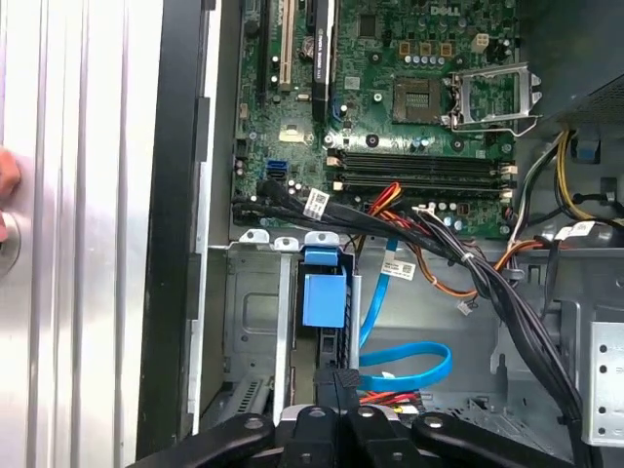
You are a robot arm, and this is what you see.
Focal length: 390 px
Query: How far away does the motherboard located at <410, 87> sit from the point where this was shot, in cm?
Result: roughly 34.1 cm
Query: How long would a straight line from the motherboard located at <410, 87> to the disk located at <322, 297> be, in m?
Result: roughly 0.234 m
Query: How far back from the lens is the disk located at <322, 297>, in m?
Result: roughly 0.196 m
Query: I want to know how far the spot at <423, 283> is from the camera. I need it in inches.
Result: roughly 13.8 in
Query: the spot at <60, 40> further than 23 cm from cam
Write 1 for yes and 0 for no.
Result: 1
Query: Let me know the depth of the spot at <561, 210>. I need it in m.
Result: roughly 0.338 m
